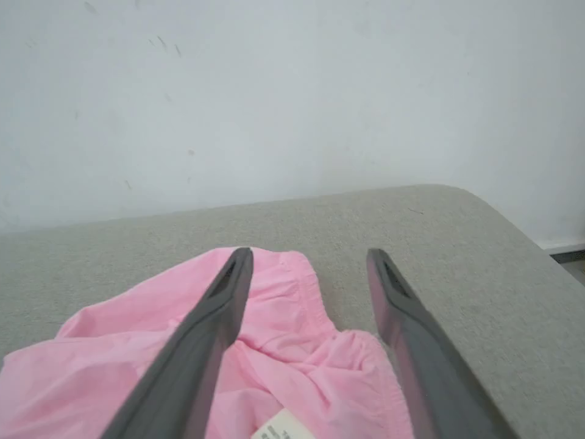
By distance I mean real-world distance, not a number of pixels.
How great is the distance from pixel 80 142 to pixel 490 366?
0.61 metres

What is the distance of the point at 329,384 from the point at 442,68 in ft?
1.64

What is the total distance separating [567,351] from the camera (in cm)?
21.7

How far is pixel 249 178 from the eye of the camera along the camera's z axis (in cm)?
55.8

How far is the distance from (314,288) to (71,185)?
0.51 m

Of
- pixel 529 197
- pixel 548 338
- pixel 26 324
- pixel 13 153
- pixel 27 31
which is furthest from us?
pixel 529 197

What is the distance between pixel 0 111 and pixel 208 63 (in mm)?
328

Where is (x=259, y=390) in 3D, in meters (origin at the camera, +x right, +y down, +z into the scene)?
(-0.021, 0.108, 0.189)

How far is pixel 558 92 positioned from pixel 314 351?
64.2 centimetres

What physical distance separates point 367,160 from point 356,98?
0.12 meters

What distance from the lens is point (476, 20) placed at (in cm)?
42.6

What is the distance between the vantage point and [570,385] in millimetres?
197

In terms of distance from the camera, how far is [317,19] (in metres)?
0.41

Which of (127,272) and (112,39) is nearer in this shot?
(127,272)

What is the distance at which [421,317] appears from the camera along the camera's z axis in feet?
0.24

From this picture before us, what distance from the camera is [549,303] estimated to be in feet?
0.85

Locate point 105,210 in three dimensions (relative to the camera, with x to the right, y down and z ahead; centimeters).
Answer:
(-34.9, -1.7, 57.6)

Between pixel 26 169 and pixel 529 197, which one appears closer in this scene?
pixel 26 169

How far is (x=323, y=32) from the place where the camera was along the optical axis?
16.76 inches

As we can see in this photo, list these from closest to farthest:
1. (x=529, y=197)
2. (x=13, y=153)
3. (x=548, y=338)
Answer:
1. (x=548, y=338)
2. (x=13, y=153)
3. (x=529, y=197)

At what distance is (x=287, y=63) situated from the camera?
44.8cm

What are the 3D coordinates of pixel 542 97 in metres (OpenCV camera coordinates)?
(0.454, -0.223, 0.505)

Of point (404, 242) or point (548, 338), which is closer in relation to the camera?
point (548, 338)
